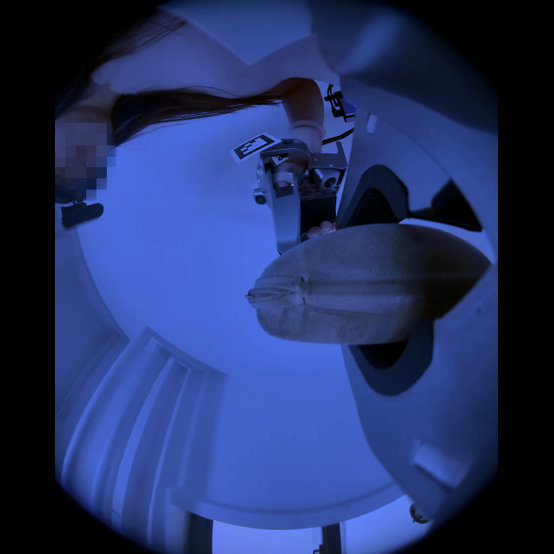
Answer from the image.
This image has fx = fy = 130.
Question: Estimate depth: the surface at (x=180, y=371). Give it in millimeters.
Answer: Maybe 817 mm.

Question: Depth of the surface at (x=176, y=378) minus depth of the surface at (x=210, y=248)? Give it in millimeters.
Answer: 311 mm behind.

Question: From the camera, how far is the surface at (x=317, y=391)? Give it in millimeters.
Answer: I'd say 702 mm.

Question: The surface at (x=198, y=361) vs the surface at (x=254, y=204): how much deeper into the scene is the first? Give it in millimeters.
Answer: I'd say 425 mm.

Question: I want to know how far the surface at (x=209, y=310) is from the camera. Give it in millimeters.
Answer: Somewhere near 571 mm.

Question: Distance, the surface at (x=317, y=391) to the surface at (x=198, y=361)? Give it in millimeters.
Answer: I'd say 889 mm.

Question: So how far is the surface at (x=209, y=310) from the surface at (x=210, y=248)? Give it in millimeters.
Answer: 299 mm

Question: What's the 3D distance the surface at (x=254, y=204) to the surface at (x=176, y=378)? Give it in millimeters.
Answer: About 1339 mm apart.

